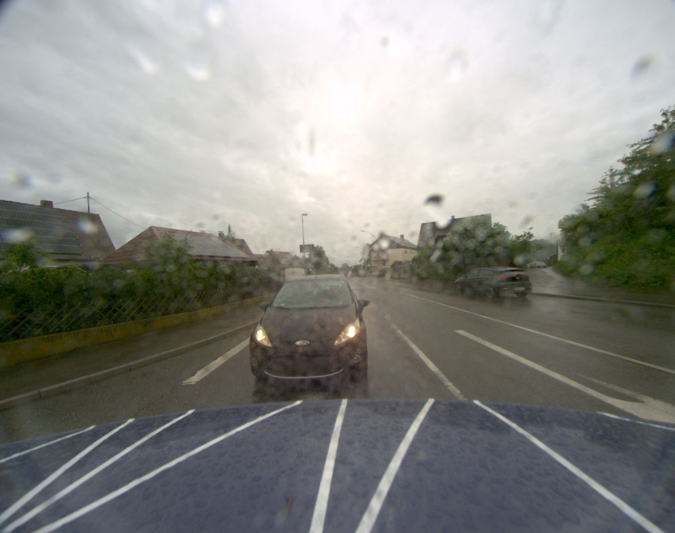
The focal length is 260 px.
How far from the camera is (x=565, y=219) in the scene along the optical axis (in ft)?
81.0

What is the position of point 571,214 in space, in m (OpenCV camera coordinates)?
(23.04, -5.13, 24.48)

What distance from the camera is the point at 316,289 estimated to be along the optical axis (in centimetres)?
475

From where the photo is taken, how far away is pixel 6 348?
480 centimetres

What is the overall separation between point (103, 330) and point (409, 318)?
26.9 feet

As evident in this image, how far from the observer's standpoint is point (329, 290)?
4.83 meters

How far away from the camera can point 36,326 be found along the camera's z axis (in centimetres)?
512

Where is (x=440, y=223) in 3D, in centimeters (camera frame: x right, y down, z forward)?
(1658, -690, 4071)

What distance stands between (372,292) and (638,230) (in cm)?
1688

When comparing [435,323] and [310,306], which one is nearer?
[310,306]

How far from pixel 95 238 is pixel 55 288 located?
25.4 metres

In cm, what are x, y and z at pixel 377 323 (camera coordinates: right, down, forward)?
(123, 172, 760)

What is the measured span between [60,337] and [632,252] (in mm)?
22403

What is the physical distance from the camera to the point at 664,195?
1155cm

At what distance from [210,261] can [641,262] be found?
2315cm

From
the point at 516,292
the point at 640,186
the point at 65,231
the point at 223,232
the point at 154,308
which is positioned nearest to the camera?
the point at 154,308

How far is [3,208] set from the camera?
68.8 feet

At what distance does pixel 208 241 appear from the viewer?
65.7ft

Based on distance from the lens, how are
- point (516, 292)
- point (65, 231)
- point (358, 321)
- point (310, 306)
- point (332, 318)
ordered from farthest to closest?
point (65, 231), point (516, 292), point (310, 306), point (358, 321), point (332, 318)

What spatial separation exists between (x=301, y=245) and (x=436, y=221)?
2427 centimetres

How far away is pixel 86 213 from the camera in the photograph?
25.8 m

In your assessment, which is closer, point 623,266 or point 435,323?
point 435,323

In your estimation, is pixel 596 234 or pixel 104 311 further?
pixel 596 234
